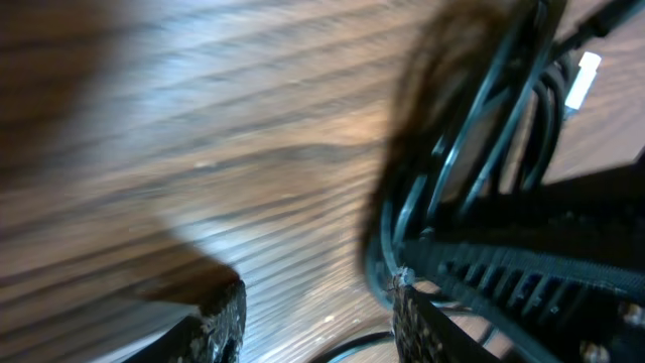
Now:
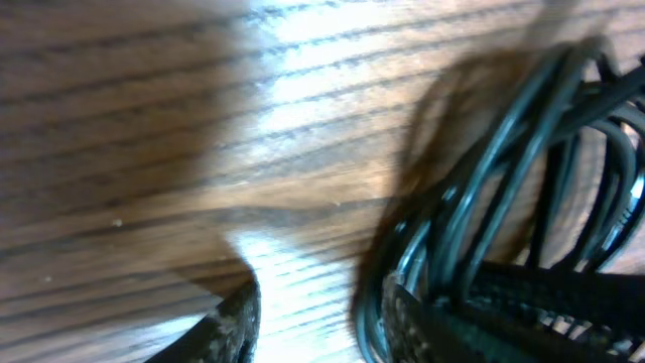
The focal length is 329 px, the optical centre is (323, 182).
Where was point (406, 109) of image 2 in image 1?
[398, 59]
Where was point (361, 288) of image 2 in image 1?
[365, 227]
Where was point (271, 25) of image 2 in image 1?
out of view
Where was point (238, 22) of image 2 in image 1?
out of view
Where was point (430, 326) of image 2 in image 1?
on the gripper
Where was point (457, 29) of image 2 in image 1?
out of view
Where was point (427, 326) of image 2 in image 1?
on the gripper
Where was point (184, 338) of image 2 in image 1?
on the gripper
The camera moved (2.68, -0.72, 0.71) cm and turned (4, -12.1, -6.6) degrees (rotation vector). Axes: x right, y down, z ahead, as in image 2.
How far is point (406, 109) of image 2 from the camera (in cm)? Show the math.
In image 1: (398, 59)
Lens distortion: small
With the camera's turn undone = (398, 59) rotated by (-4, 12.1, 6.6) degrees = (487, 90)
Disparity in x = 487 - 406 = 81 px
Pixels from centre = 487 - 323 = 164 px
Depth = (focal length * move right - pixels from centre * move ahead) / disparity = (329 * 2.68 - 164 * 0.71) / 81 = (881.72 - 116.44) / 81 = 765.28 / 81 = 9.4 cm
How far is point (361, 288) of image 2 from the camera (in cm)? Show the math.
In image 1: (365, 227)
Lens distortion: small
With the camera's turn undone = (365, 227) rotated by (-4, 12.1, 6.6) degrees = (432, 263)
Disparity in x = 432 - 361 = 71 px
Pixels from centre = 432 - 323 = 109 px
Depth = (focal length * move right - pixels from centre * move ahead) / disparity = (329 * 2.68 - 109 * 0.71) / 71 = (881.72 - 77.39) / 71 = 804.33 / 71 = 11.3 cm
